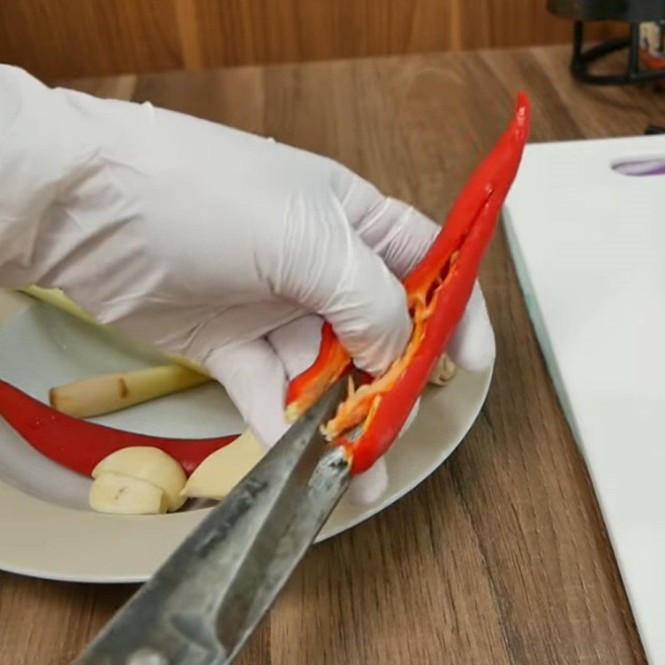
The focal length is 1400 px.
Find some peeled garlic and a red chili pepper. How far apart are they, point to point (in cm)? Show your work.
Peeled garlic: pixel (147, 470), depth: about 47.2 cm
Red chili pepper: pixel (426, 312), depth: about 45.2 cm
Difference in the image plane: about 10.7 cm
Depth difference = 47.2 - 45.2 = 2.0 cm
Total distance = sqrt(difference in the image plane^2 + depth difference^2) = sqrt(10.7^2 + 2.0^2) = 10.9 cm
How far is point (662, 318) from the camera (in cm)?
51.9
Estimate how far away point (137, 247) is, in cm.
44.9
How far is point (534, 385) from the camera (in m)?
0.520
